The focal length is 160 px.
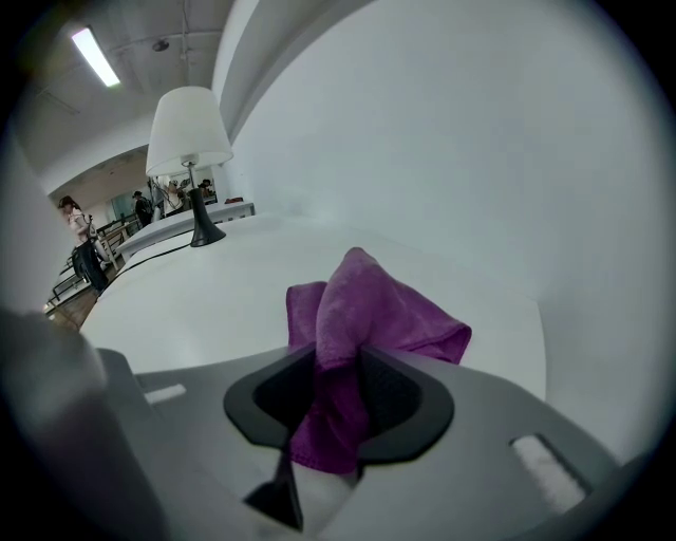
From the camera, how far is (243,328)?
137 mm

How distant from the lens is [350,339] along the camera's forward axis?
101 mm

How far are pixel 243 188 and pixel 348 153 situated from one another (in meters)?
1.161

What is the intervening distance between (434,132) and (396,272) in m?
0.203

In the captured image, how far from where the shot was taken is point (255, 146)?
640 mm

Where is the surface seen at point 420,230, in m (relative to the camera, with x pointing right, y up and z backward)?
(0.126, 0.055, -0.234)

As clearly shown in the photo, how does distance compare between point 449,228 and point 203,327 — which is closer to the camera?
point 203,327

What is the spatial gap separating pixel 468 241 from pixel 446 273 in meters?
0.055

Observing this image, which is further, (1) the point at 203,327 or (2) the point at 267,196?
(2) the point at 267,196

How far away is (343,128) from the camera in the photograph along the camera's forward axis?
26.7 cm

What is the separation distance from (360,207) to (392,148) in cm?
12.6

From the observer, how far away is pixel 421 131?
0.170 meters

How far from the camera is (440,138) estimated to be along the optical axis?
0.157 metres

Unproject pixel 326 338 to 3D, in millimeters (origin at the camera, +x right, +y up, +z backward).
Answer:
(-10, -49, -101)

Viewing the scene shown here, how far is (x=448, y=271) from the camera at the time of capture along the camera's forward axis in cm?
21.0

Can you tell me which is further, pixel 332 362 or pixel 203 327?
pixel 203 327

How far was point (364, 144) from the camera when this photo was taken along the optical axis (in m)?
0.249
